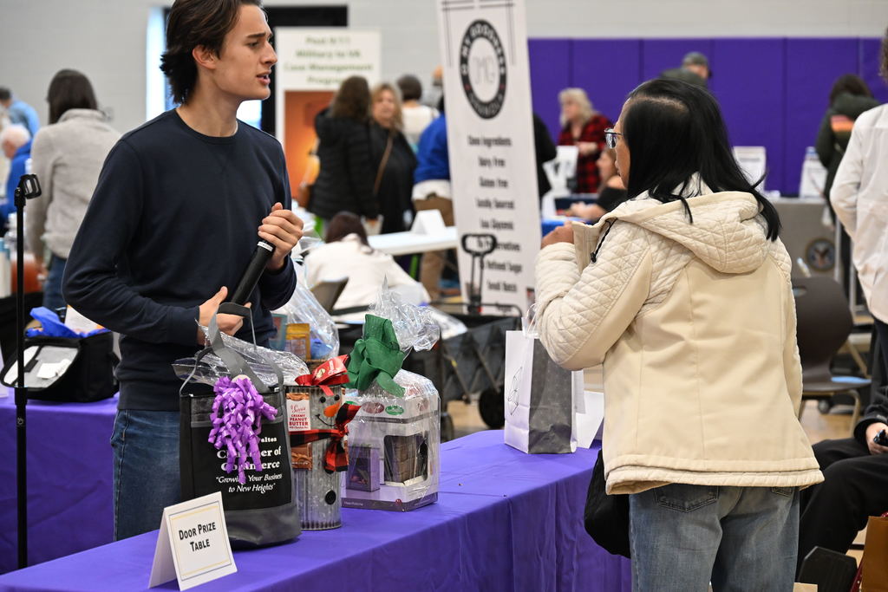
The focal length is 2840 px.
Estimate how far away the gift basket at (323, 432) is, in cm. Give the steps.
Edge pixels: (319, 364), (333, 528)
Physical size: about 31.7 cm
Apparent size = sqrt((333 - 319)^2 + (528 - 364)^2) = 165 px
Depth = focal length * physical size / apparent size = 2840 * 31.7 / 165 = 545.6 cm
